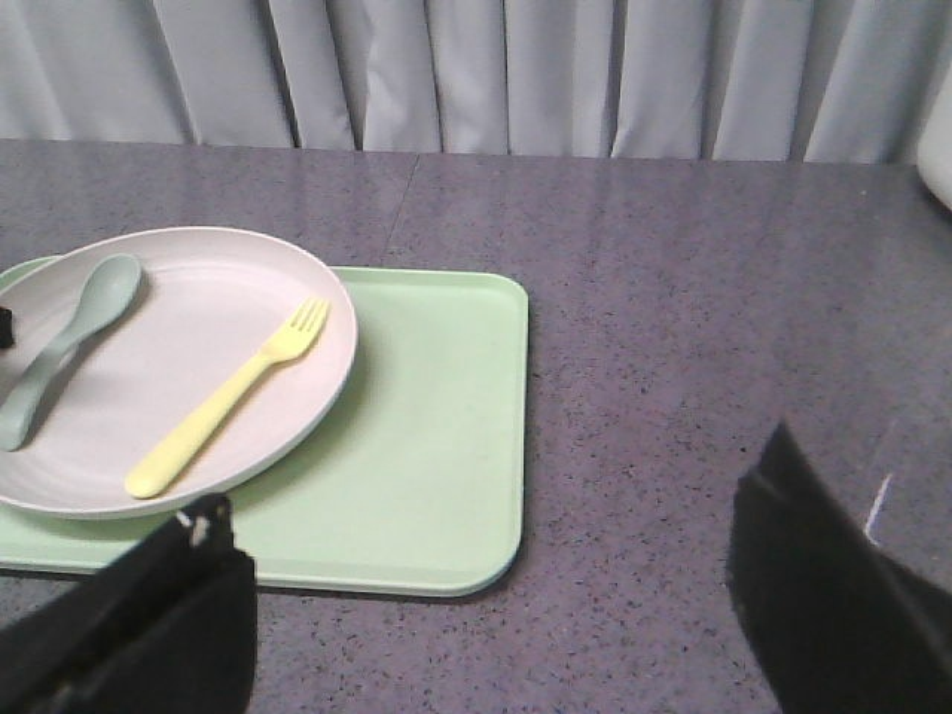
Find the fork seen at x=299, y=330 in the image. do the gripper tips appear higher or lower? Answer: Lower.
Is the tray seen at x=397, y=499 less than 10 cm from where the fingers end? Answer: No.
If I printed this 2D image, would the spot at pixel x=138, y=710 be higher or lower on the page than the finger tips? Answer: Lower.
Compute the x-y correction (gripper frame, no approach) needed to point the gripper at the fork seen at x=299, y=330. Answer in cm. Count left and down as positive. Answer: (12.0, 9.4)
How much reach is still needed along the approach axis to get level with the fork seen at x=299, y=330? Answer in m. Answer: 0.359
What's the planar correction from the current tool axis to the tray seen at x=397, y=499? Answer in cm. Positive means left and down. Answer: (4.2, 13.6)
